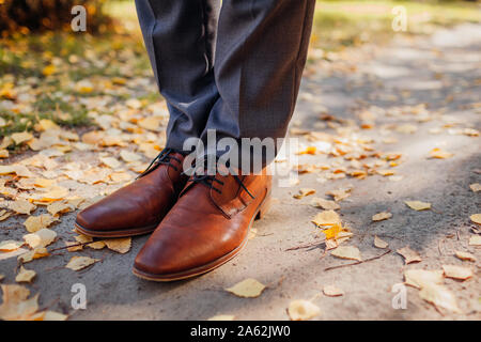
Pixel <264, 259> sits 30 inches from the camera.
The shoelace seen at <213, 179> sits 30 inches from the camera.
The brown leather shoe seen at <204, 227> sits 29 inches from the camera.
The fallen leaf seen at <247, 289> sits 27 inches from the camera.
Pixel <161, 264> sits 27 inches from the camera.
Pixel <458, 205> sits 34 inches from the camera.
